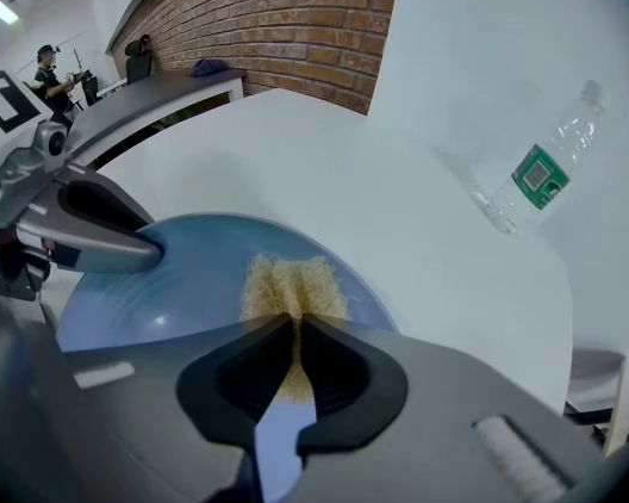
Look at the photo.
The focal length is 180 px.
Query: How far does the yellow sponge seen at [294, 281] lie from the point of view of this shot in mm? Answer in JSON.
Result: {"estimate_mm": 126}
Query: Is it pixel [316, 321] or pixel [281, 75] that's closer to the camera? Answer in JSON.
Result: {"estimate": "pixel [316, 321]"}
Query: Tell which is farther away: pixel [170, 235] or pixel [408, 278]. Answer in JSON.
Result: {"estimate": "pixel [408, 278]"}
Query: How far from the camera would you say pixel [449, 321] is in mm? Answer in JSON.
Result: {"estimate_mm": 144}
